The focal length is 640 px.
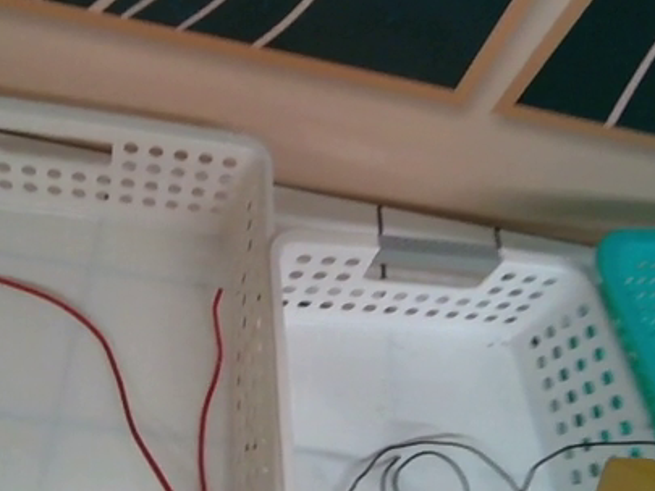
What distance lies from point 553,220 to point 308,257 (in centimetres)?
26.4

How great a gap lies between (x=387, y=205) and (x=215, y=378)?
0.695 ft

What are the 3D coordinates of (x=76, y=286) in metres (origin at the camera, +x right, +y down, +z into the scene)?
(-0.154, 0.025, 0.379)

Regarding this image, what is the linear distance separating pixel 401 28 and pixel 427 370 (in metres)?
0.215

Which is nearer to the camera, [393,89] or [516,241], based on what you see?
[393,89]

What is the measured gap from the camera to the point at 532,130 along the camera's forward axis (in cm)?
45.4

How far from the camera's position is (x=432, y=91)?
423 millimetres

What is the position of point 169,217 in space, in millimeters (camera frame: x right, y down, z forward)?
(-105, -19, 418)

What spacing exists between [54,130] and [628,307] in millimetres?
340

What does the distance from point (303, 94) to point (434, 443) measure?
0.235 metres

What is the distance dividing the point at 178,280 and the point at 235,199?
63 millimetres

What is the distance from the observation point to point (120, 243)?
0.406m

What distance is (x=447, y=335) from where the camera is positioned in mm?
443

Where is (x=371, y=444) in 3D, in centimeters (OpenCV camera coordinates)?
(2.6, 11.9, 38.3)

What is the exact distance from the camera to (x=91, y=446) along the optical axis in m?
0.331

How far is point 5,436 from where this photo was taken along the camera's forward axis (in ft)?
1.049

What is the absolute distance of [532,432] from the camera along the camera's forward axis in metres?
0.426

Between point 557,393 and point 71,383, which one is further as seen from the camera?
point 557,393

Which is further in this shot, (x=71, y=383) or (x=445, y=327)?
(x=445, y=327)

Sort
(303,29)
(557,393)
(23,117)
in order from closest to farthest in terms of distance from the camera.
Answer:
1. (23,117)
2. (303,29)
3. (557,393)

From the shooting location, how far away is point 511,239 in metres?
0.496

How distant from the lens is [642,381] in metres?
0.358

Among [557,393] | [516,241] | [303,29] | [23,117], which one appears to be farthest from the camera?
[516,241]
